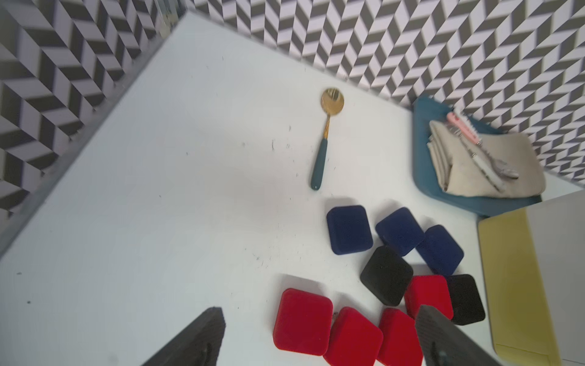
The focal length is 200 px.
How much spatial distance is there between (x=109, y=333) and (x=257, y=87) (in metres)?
0.36

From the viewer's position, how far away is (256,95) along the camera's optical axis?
1.153 ft

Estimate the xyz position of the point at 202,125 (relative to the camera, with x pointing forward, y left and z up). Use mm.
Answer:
(304, 161, 99)

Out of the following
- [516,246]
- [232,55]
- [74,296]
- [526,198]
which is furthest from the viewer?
[526,198]

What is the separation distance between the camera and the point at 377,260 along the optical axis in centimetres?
28.5

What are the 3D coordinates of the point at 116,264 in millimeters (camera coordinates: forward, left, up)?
(220, 209, -68)

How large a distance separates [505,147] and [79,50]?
28.72 inches

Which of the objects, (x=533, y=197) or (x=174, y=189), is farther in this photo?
(x=533, y=197)

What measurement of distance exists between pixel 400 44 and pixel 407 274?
1.160 feet

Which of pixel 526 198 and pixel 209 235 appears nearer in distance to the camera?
pixel 209 235

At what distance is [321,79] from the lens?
0.41 metres

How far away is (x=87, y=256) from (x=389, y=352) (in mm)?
351

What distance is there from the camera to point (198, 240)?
0.814 feet

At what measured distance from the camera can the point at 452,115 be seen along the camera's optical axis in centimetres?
42.1

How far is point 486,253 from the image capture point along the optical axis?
1.125 ft

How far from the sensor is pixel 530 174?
16.98 inches

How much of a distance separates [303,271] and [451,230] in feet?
0.91

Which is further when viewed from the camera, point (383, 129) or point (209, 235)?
point (383, 129)

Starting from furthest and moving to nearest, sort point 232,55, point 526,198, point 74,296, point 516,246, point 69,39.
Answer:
point 526,198 > point 232,55 > point 516,246 > point 69,39 > point 74,296

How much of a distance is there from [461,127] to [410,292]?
1.066 ft

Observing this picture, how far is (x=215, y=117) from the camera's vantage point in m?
0.32

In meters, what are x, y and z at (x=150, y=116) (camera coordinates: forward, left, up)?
(0.289, 0.227, 0.107)

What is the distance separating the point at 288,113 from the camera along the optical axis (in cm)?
35.7
